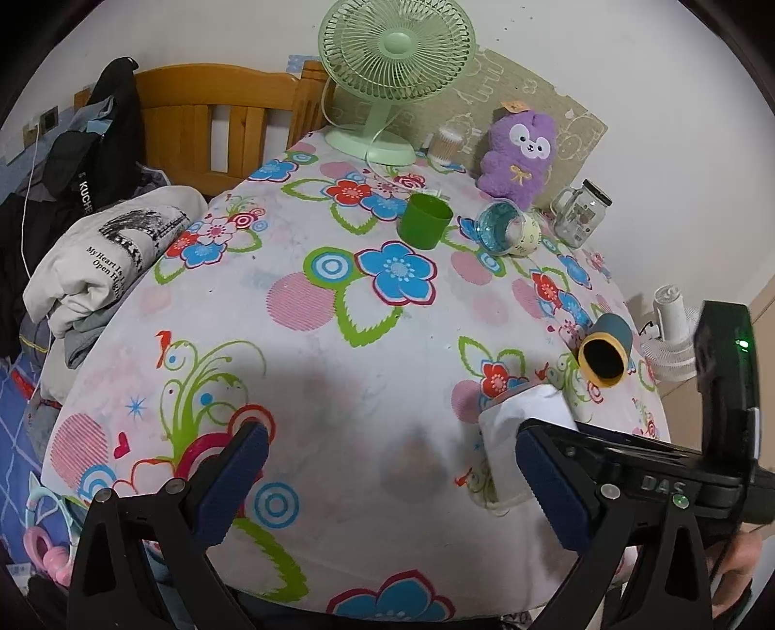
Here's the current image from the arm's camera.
Question: Ignore everything else; how wide is the green cup near column 426, row 217? I need it in cm.
Answer: Close to 4.8 cm.

Question: Which is farther out, the purple plush toy near column 515, row 165 or the green cup near column 426, row 217?
Answer: The more distant is the purple plush toy.

